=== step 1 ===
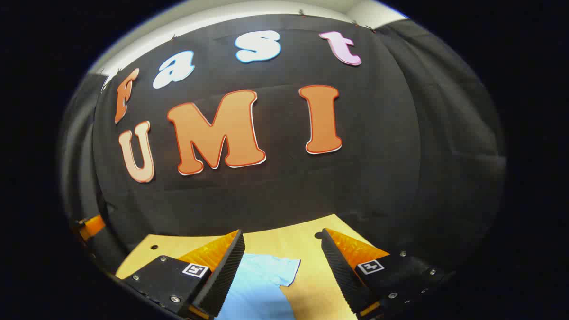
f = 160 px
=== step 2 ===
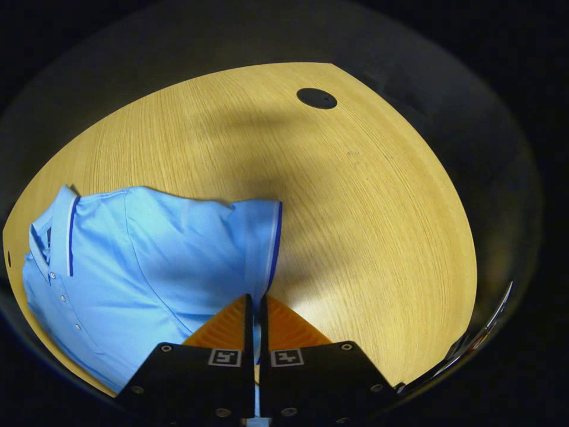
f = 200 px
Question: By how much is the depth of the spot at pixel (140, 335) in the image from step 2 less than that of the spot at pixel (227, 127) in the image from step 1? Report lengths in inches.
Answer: 16.2 in

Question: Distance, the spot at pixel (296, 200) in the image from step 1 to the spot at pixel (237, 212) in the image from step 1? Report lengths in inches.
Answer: 10.5 in

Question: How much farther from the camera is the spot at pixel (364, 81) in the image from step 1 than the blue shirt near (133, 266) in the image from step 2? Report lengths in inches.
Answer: 17.4 in

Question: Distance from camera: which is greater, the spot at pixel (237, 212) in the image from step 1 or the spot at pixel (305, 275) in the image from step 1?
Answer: the spot at pixel (237, 212) in the image from step 1

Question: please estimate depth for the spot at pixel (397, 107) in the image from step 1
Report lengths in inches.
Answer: 20.1 in

